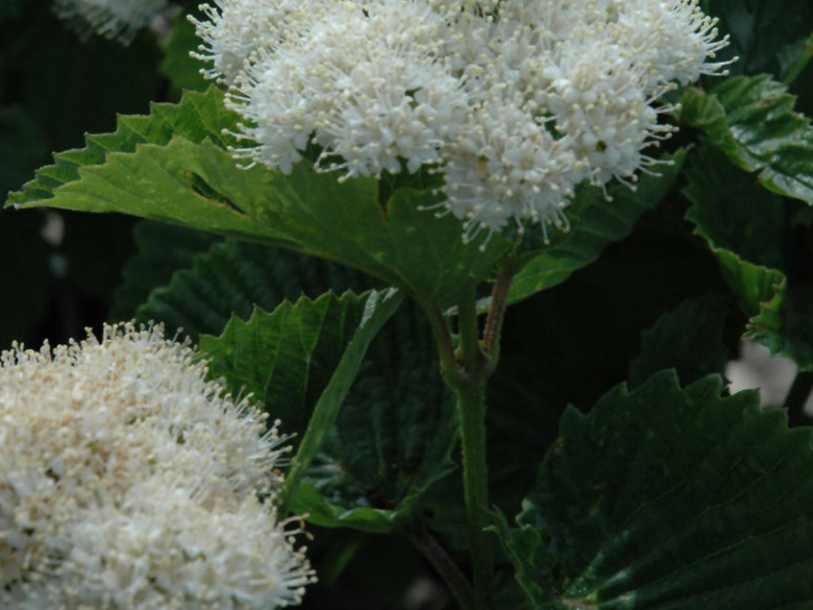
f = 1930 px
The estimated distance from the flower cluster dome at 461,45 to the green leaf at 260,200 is 4.1 cm.
